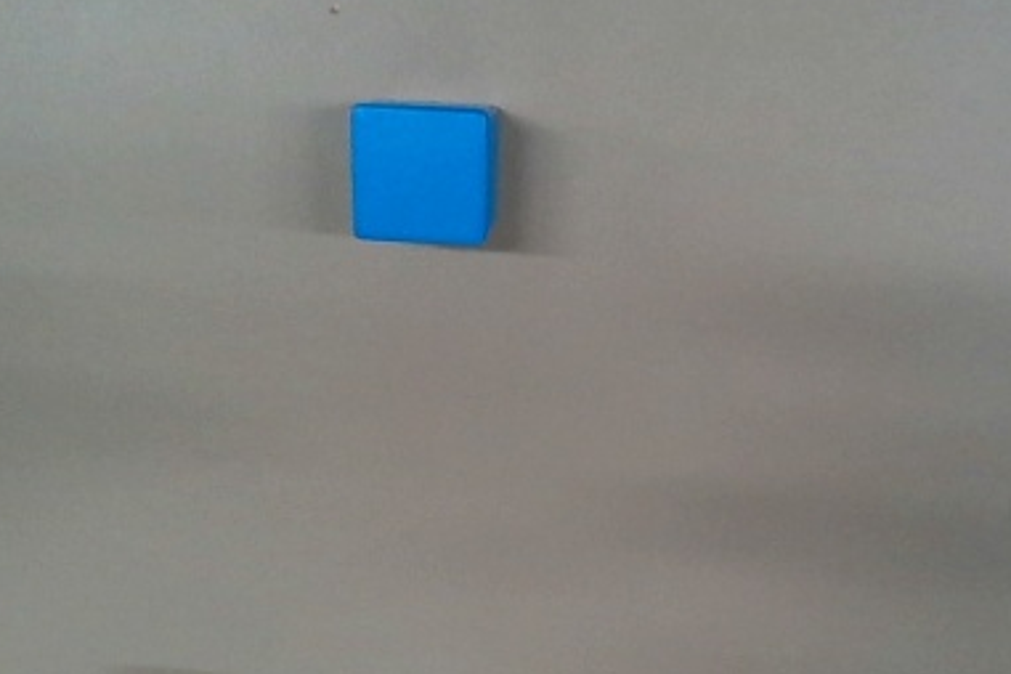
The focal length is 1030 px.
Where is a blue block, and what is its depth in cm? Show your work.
Location: (425, 157)
Edge pixels: (354, 175), (497, 175)
Span in the image = 497 - 354 = 143 px
True span ≈ 5.2 cm
Distance from the camera = focal length × true span / span in the image = 1030 × 5.2 / 143 = 37.5 cm
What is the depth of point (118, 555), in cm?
48.7
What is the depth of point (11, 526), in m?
0.481
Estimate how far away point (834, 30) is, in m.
0.409
